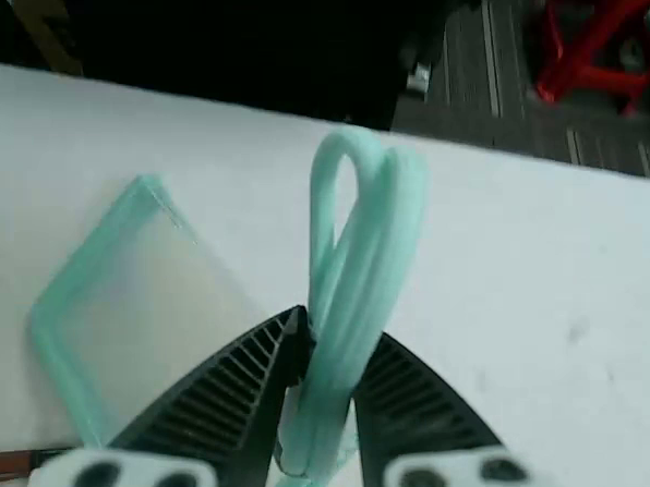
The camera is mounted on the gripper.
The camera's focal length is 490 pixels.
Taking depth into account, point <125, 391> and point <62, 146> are 197 mm apart.
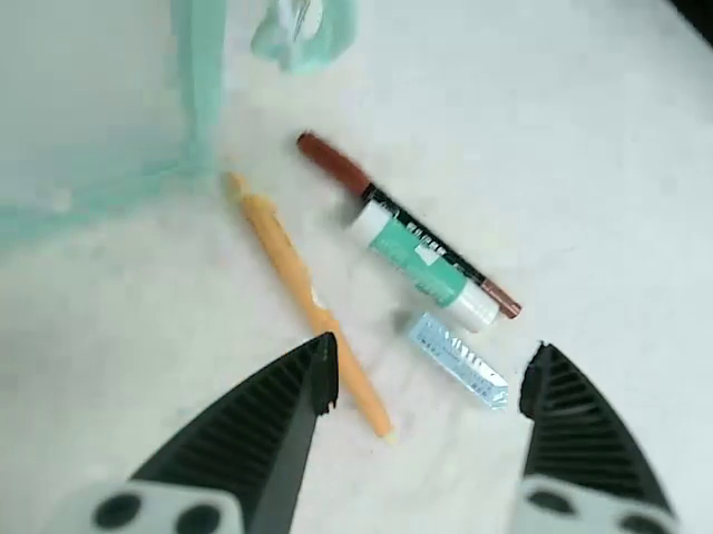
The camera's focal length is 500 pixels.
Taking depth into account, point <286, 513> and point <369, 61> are 238 mm apart.
